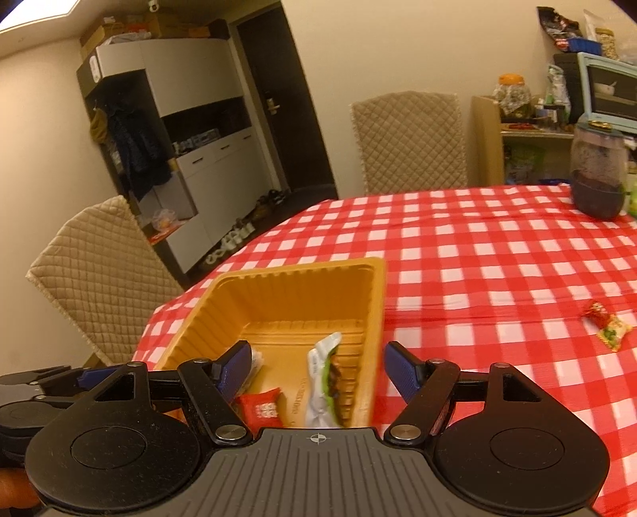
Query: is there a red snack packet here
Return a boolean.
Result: True
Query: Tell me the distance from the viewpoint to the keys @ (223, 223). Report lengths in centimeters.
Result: This photo doesn't show any keys.
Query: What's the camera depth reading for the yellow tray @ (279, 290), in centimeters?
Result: Around 35.6 cm.
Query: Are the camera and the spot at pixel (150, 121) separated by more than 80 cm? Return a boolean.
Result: True
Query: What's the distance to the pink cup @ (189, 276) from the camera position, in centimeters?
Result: The camera can't see the pink cup from here.
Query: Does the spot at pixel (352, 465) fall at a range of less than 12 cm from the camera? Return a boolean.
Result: True
